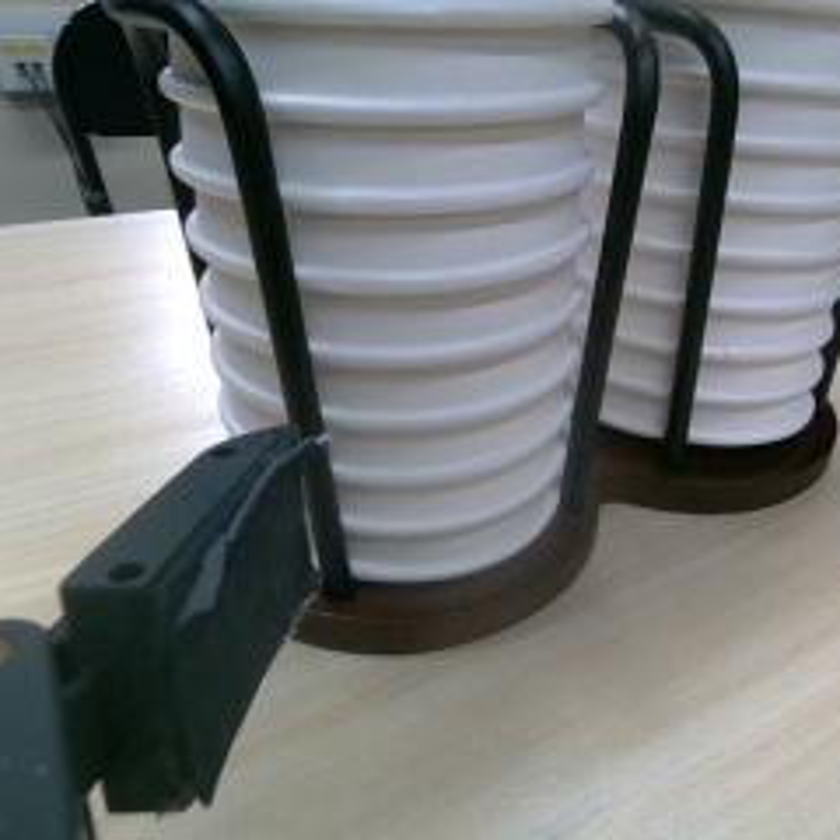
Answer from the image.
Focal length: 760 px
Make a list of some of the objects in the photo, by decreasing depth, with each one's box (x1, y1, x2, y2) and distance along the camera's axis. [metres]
black chair: [52, 0, 192, 220]; 0.891 m
black metal cup holder: [102, 0, 836, 654]; 0.168 m
white cup stack: [161, 0, 612, 584]; 0.130 m

